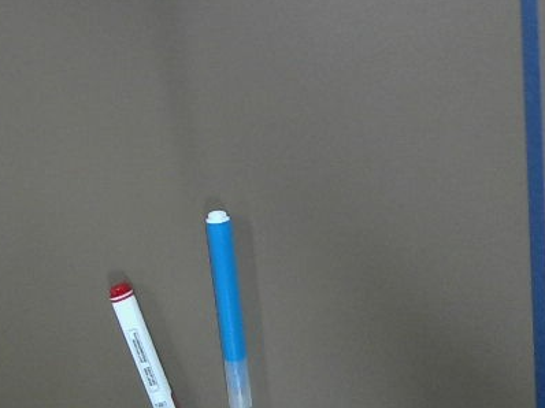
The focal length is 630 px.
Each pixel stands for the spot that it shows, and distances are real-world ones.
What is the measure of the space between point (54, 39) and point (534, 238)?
318 mm

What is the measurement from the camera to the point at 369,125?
14.88 inches

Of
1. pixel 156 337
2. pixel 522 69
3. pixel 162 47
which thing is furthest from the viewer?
pixel 156 337

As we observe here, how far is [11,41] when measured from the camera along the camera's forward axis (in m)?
0.396

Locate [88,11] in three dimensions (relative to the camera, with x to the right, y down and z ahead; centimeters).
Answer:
(-11.4, -11.9, 38.7)

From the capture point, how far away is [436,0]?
1.184 feet

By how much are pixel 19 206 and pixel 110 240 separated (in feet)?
0.213

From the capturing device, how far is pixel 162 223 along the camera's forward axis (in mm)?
404

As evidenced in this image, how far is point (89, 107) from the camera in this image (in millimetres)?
397

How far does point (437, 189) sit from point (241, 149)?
12.1cm

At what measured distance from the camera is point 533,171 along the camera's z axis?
37.1 centimetres

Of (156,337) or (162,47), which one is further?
(156,337)

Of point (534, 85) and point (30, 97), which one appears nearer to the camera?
point (534, 85)

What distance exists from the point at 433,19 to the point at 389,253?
0.463 ft

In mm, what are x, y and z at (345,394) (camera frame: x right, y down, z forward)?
(47, 122, 408)

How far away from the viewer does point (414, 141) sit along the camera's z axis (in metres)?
0.376

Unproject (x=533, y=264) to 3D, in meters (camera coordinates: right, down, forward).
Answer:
(0.156, 0.036, 0.380)

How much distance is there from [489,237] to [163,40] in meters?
0.230

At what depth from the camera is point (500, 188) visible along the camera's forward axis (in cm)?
37.5

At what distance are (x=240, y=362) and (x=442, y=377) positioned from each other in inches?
5.01

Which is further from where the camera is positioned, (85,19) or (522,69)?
(85,19)

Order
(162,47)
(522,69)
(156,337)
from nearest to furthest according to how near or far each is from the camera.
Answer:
(522,69) → (162,47) → (156,337)

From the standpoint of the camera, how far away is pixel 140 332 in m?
0.405
